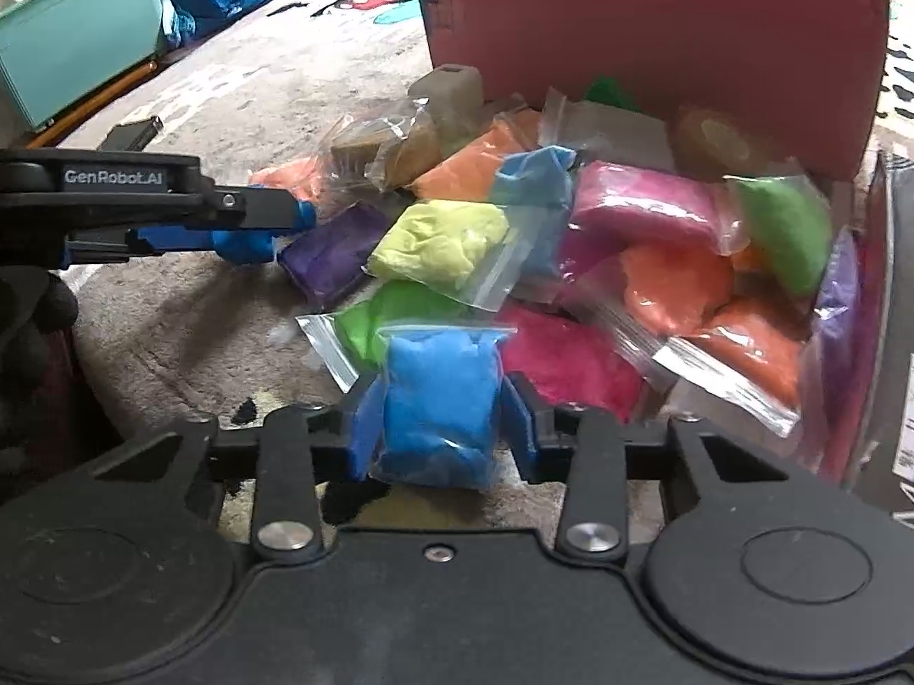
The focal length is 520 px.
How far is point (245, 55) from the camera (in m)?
0.520
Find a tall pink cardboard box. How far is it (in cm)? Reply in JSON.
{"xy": [760, 24], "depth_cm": 19.1}
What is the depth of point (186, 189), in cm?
15.4
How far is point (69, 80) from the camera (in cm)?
90.0
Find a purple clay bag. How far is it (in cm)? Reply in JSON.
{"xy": [326, 259], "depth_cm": 22.3}
